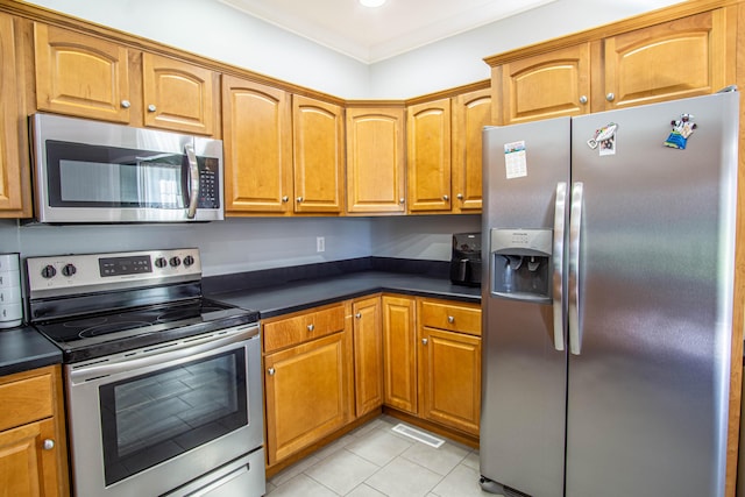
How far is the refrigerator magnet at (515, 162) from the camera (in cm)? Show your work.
Endpoints: (514, 141), (516, 178)
True size ≈ 16.4 cm
Size in pixels = √((516 − 514)² + (178 − 141)²) = 37 px
Focal length ≈ 410 px
Distance from the camera = focal length × true size / size in pixels = 410 × 16.4 / 37 = 181.7 cm
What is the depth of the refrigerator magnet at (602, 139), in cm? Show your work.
Endpoints: (611, 123), (611, 154)
True size ≈ 12.7 cm
Size in pixels = 154 − 123 = 31 px
Distance from the camera = focal length × true size / size in pixels = 410 × 12.7 / 31 = 168.0 cm
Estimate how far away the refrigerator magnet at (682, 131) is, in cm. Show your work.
Endpoints: (687, 113), (675, 149)
True size ≈ 13.6 cm
Size in pixels = √((687 − 675)² + (149 − 113)²) = 38 px
Distance from the camera = focal length × true size / size in pixels = 410 × 13.6 / 38 = 146.7 cm
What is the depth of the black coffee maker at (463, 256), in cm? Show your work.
Endpoints: (466, 232), (466, 286)
True size ≈ 33.4 cm
Size in pixels = 286 − 232 = 54 px
Distance from the camera = focal length × true size / size in pixels = 410 × 33.4 / 54 = 253.6 cm
